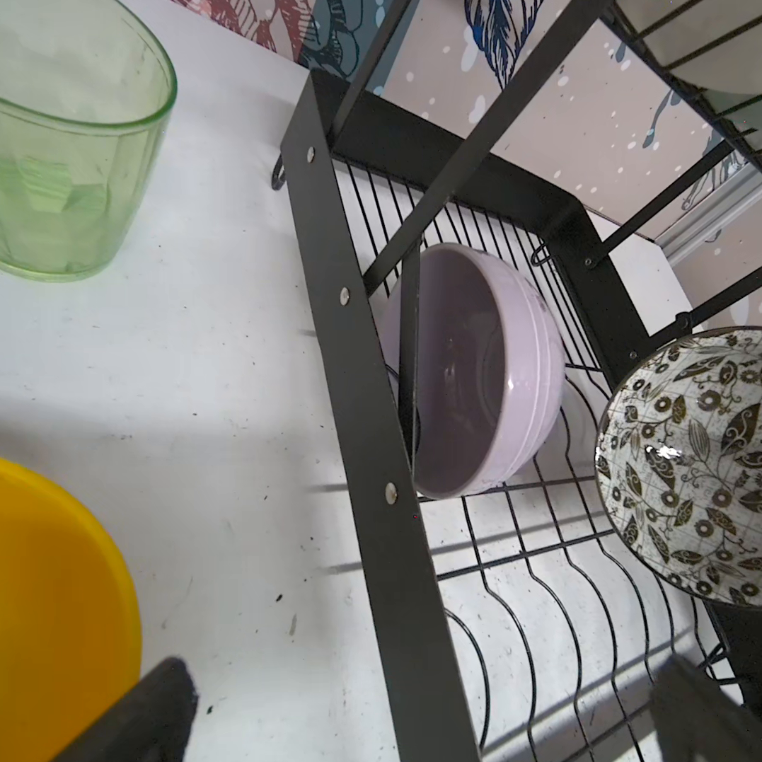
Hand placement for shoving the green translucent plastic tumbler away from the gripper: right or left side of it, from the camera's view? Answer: Right
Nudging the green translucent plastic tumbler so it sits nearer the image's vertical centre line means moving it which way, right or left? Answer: Right
